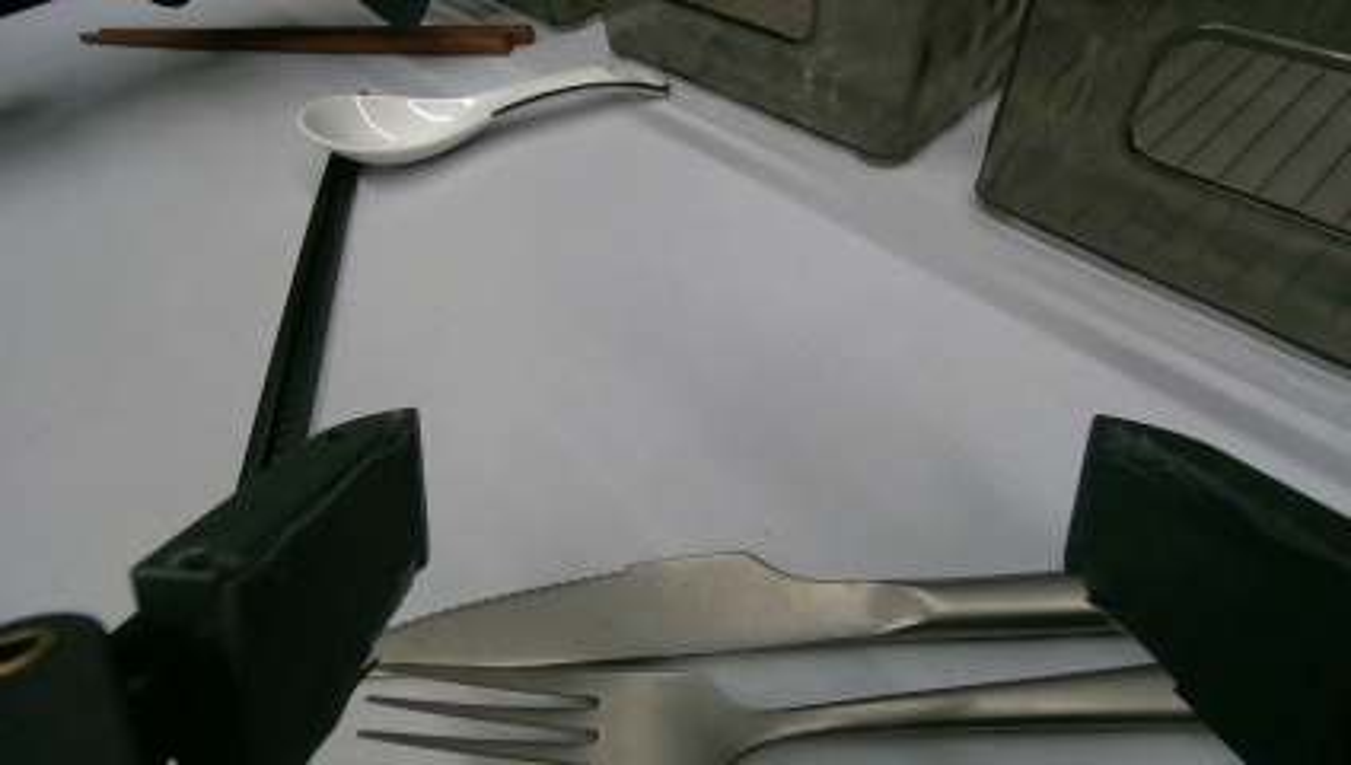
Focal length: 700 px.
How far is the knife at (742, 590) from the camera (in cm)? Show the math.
Real size: about 1.9 cm
Edge pixels: (740, 551), (745, 647)
Size in pixels = sqrt((745 - 740)^2 + (647 - 551)^2) = 96 px
Depth = focal length * real size / size in pixels = 700 * 1.9 / 96 = 13.9 cm
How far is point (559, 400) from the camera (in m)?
0.179
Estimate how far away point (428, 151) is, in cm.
25.0
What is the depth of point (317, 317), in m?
0.208
